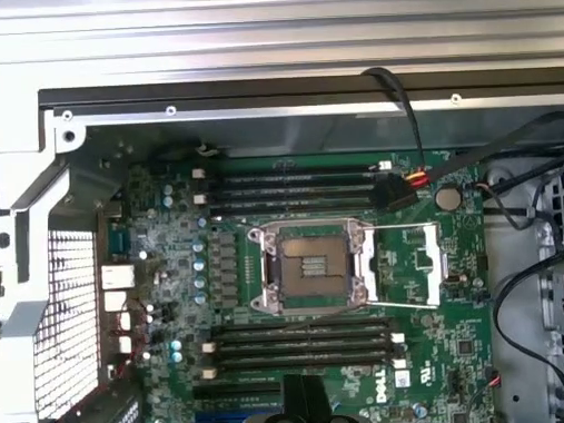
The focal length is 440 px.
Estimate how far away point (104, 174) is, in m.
0.28
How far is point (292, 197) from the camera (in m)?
0.36
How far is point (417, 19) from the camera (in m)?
0.38
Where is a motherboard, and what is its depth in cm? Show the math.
Pixel: (276, 271)
Edge pixels: (136, 302), (487, 298)
Apparent size = sqrt((487 - 136)^2 + (302 - 298)^2) = 351 px
True size: about 28.5 cm
Depth = focal length * true size / apparent size = 440 * 28.5 / 351 = 35.7 cm
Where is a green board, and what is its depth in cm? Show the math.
Pixel: (187, 245)
Edge pixels: (154, 310), (487, 296)
Apparent size = sqrt((487 - 154)^2 + (310 - 296)^2) = 333 px
True size: about 27.0 cm
Depth = focal length * true size / apparent size = 440 * 27.0 / 333 = 35.7 cm
